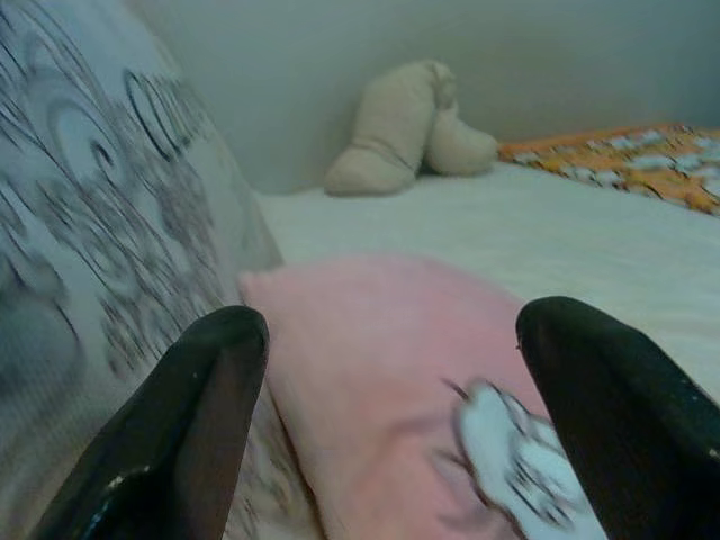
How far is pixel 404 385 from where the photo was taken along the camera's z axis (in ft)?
0.78

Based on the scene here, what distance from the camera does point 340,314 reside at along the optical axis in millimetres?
316

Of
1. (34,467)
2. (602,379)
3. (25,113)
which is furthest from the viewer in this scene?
(25,113)

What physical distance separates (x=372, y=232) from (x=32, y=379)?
754mm

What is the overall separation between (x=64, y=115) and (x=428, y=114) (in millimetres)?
1030

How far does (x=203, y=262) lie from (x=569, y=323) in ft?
0.76

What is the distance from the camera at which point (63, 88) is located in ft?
0.59

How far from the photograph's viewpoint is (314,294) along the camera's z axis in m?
0.35

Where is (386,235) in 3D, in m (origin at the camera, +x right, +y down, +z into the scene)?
(0.046, -0.058, 0.823)

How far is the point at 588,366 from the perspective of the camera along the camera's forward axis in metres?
0.08

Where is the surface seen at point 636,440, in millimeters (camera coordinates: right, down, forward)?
(40, 25, 65)

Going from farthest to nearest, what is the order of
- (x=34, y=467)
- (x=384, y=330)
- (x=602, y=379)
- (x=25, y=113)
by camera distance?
(x=384, y=330) → (x=25, y=113) → (x=34, y=467) → (x=602, y=379)

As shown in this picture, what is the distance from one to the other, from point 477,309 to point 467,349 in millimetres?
59

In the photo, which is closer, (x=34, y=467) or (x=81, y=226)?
(x=34, y=467)

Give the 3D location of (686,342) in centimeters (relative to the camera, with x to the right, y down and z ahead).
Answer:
(34.3, 7.9, 47.2)

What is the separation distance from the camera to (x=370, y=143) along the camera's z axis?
1.11m

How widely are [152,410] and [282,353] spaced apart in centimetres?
25.2

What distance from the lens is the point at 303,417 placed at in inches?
10.32

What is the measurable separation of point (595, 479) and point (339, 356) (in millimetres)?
208

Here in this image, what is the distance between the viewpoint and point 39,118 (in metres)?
0.15

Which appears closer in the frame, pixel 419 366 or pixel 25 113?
pixel 25 113

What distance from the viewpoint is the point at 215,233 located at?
1.104 ft

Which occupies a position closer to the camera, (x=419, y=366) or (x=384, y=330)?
(x=419, y=366)
